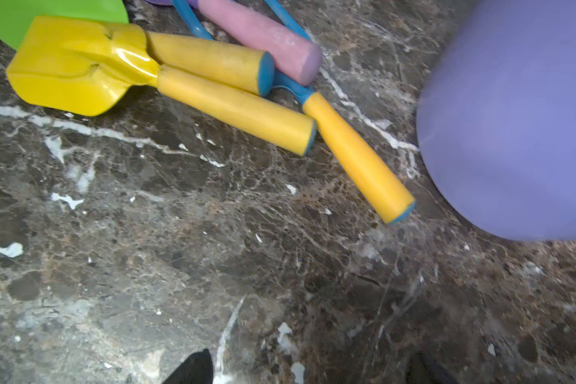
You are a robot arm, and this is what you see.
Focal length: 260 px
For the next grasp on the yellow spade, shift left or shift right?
left
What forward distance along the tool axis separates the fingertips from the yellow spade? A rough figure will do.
11 centimeters
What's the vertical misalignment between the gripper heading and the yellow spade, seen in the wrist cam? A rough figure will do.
up 9 centimeters
